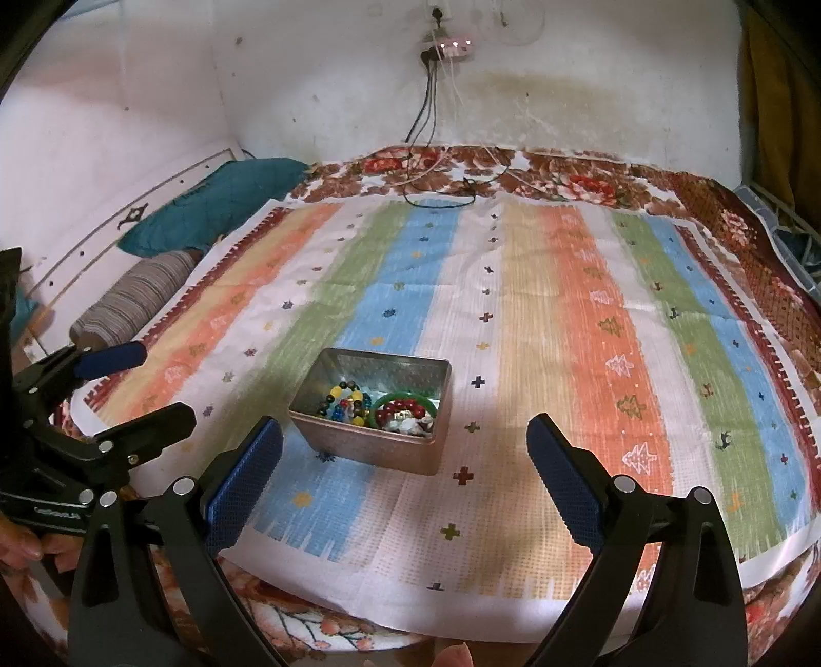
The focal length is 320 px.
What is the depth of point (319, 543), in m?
0.225
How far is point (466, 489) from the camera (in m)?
0.261
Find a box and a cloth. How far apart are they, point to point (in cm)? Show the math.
Box: pixel (423, 376), depth ≈ 32.7 cm
Cloth: pixel (603, 309), depth ≈ 41.4 cm
Gap across the image ≈ 29.1 cm
Depth gap = 41.4 - 32.7 = 8.7 cm
Distance = √(gap across the image² + depth gap²) = √(29.1² + 8.7²) = 30.4 cm
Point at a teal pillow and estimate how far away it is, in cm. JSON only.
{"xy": [218, 204], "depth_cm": 77.9}
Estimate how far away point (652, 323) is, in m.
0.381
